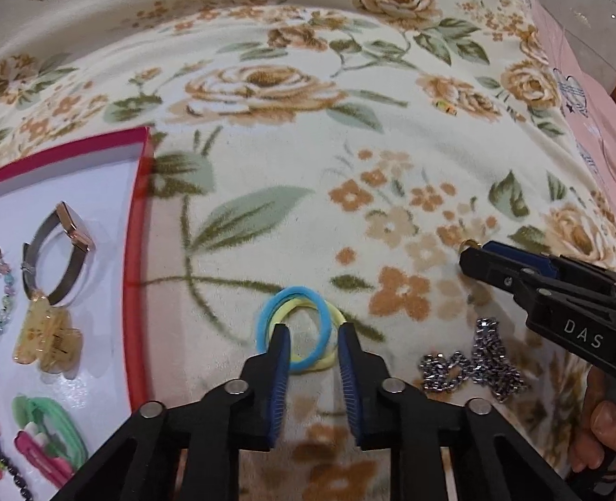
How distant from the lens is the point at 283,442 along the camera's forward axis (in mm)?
104

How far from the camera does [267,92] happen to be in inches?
9.11

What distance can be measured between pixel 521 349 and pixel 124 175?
0.970ft

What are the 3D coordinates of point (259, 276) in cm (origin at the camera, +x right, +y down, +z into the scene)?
(-2.5, 1.4, 14.9)

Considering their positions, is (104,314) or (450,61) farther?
(450,61)

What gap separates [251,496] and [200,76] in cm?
32.9

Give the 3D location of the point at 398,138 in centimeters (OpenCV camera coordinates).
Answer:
(7.8, -9.7, 22.4)

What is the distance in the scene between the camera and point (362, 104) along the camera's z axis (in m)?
0.24

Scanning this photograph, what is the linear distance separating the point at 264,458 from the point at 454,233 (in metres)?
0.18

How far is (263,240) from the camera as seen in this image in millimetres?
161

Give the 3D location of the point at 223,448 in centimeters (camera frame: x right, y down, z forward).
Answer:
(-2.0, 4.6, 5.3)

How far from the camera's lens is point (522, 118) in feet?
1.16

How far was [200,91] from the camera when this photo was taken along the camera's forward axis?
0.732 feet

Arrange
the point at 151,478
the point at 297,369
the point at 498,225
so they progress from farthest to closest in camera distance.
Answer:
the point at 498,225
the point at 297,369
the point at 151,478

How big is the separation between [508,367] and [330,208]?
0.497ft

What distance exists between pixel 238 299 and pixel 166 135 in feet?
0.49

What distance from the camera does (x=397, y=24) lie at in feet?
1.30

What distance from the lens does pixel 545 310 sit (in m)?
0.09

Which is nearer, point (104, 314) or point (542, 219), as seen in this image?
point (104, 314)

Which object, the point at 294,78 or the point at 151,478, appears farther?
the point at 294,78

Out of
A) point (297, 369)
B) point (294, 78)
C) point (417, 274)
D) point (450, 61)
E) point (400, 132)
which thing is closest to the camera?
point (297, 369)

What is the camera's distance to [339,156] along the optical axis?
202mm

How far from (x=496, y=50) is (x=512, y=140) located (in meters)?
0.31
